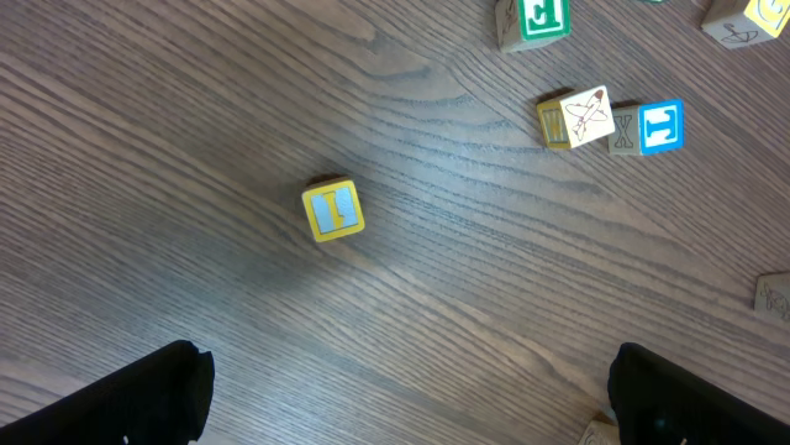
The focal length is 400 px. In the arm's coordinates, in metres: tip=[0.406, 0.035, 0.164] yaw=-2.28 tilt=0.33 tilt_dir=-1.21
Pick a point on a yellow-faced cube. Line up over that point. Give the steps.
Yellow-faced cube: pixel (330, 198)
Spot straight below the gripper: (353, 232)
Error right in the picture ~ -0.014 m
Error up in the picture ~ 0.026 m
Picture right, in the arm's axes = (cos(yaw), sin(yaw)) = (cos(-2.28), sin(-2.28)) = (-0.651, -0.759)
Picture up, in the arm's axes = (-sin(yaw), cos(yaw)) = (0.759, -0.651)
Move = error right * picture right + error up * picture up = -0.014 * (-0.651, -0.759) + 0.026 * (0.759, -0.651) = (0.029, -0.006) m
New position = tip + move = (0.406, 0.035) + (0.029, -0.006) = (0.435, 0.029) m
Length of the move = sqrt(0.029**2 + (-0.006)**2) = 0.030 m
Lined up before moving (within 0.02 m)? 0.030 >= 0.02, so no
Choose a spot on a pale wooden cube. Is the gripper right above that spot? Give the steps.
Pale wooden cube: pixel (772, 298)
Spot straight below the gripper: (353, 232)
Error right in the picture ~ 0.316 m
Error up in the picture ~ -0.055 m
Picture right, in the arm's axes = (cos(yaw), sin(yaw)) = (cos(-2.28), sin(-2.28)) = (-0.651, -0.759)
Picture up, in the arm's axes = (-sin(yaw), cos(yaw)) = (0.759, -0.651)
Move = error right * picture right + error up * picture up = 0.316 * (-0.651, -0.759) + (-0.055) * (0.759, -0.651) = (-0.247, -0.204) m
New position = tip + move = (0.406, 0.035) + (-0.247, -0.204) = (0.159, -0.169) m
Length of the move = sqrt((-0.247)**2 + (-0.204)**2) = 0.320 m
Lined up (within 0.02 m)? 0.320 >= 0.02, so no
